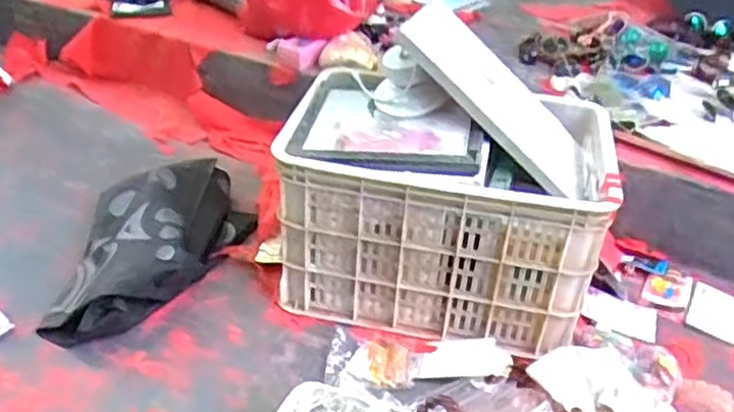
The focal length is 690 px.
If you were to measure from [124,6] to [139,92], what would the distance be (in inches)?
9.59

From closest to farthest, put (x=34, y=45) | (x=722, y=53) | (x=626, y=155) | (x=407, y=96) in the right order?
1. (x=407, y=96)
2. (x=626, y=155)
3. (x=722, y=53)
4. (x=34, y=45)

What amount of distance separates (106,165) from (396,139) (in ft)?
2.690

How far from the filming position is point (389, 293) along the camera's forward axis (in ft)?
3.641

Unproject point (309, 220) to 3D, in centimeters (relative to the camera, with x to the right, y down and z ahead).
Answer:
(-8.9, 2.3, 106.9)

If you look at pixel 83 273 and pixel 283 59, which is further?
pixel 283 59

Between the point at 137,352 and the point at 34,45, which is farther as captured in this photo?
the point at 34,45

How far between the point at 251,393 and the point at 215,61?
977 mm

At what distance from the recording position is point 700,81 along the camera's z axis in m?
1.570

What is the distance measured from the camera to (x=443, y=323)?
3.702 ft

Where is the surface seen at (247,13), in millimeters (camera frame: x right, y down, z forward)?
(-320, -513, 1842)

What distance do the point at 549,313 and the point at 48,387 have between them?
76.0 cm

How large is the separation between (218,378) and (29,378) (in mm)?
283

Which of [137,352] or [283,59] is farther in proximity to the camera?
[283,59]

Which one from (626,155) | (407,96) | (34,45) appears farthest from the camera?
(34,45)

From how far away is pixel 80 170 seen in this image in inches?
61.58

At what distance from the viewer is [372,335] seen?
112.5 cm

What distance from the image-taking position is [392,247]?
1055 millimetres

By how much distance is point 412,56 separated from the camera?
1.039 m

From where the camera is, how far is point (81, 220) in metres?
1.337

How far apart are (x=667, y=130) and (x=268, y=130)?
35.39 inches

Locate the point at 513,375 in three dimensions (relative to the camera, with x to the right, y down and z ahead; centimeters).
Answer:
(22.6, 26.3, 106.9)

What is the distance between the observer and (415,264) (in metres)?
1.069
